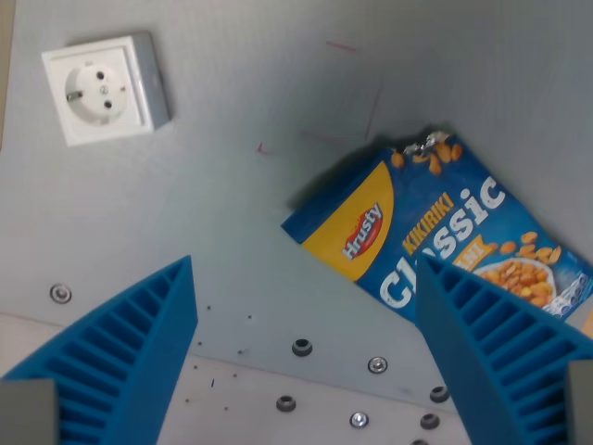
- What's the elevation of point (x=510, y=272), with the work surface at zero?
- 3.4 cm
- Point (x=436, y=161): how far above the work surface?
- 3.5 cm
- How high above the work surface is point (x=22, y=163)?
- 0.0 cm
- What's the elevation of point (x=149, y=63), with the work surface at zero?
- 1.6 cm
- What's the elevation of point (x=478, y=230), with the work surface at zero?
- 3.8 cm
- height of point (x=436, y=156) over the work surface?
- 3.4 cm
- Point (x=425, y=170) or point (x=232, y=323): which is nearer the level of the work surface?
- point (x=232, y=323)
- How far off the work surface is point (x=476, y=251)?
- 3.7 cm
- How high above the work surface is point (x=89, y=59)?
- 4.2 cm
